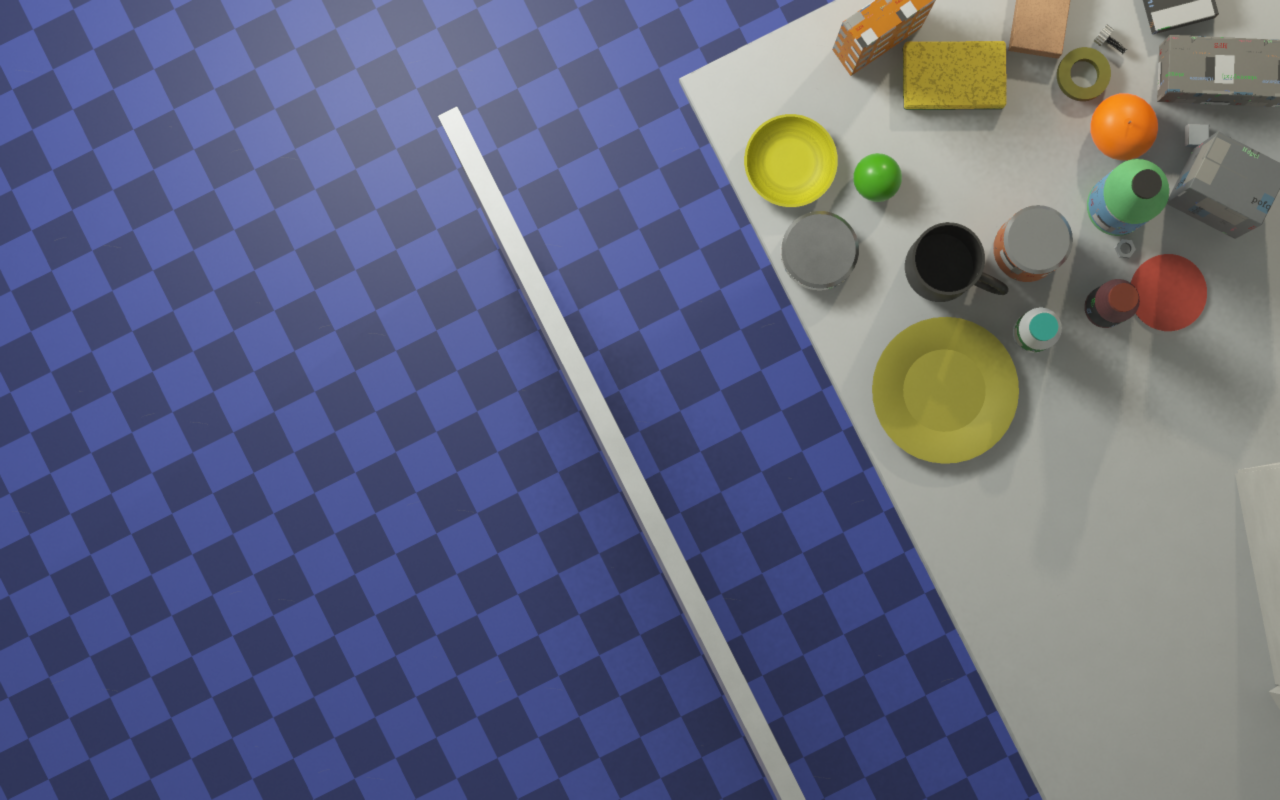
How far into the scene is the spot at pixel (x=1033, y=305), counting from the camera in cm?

Its depth is about 352 cm.

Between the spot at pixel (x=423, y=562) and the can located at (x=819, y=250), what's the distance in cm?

roughly 90 cm

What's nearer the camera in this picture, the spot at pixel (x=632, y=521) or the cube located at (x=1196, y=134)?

The cube located at (x=1196, y=134), I think.

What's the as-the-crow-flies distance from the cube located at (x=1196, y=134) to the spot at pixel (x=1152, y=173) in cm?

About 22 cm.

